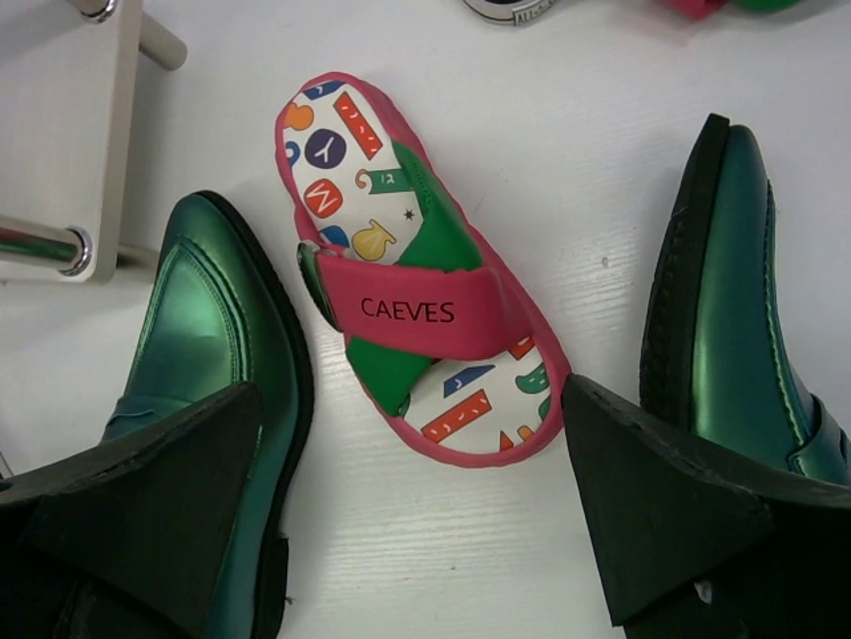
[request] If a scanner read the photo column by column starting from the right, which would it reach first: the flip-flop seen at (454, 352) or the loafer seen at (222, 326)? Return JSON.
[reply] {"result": "the flip-flop"}
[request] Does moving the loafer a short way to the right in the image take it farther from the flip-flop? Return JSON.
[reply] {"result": "no"}
